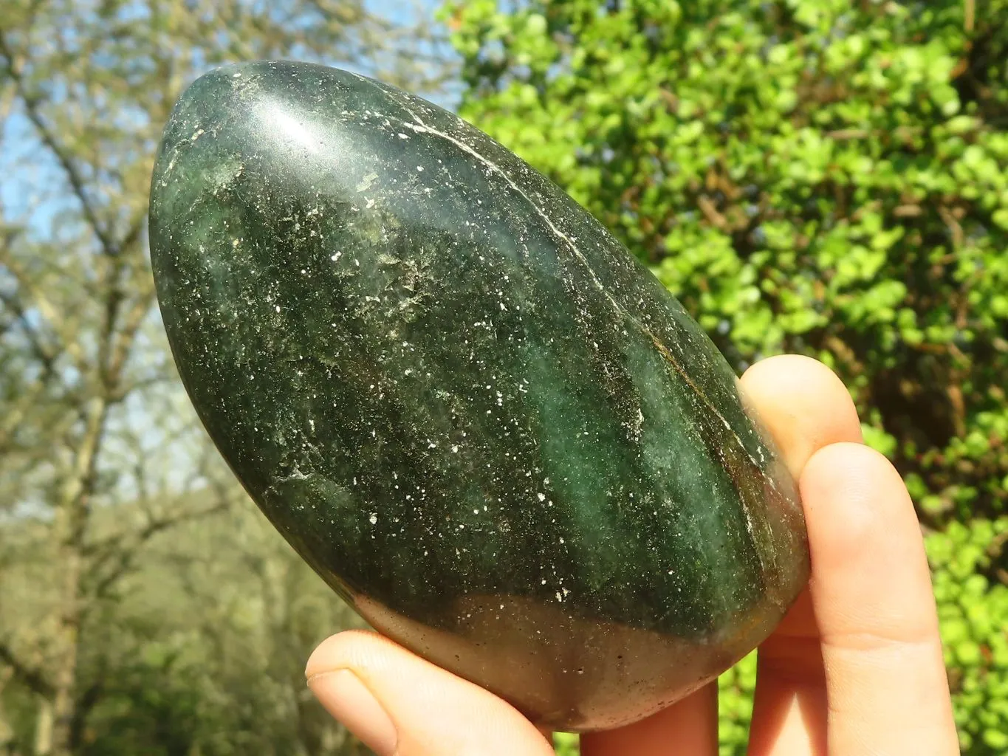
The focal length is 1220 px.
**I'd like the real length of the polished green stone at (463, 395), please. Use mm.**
108

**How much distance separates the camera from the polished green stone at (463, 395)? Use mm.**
166

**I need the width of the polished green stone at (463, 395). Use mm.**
61

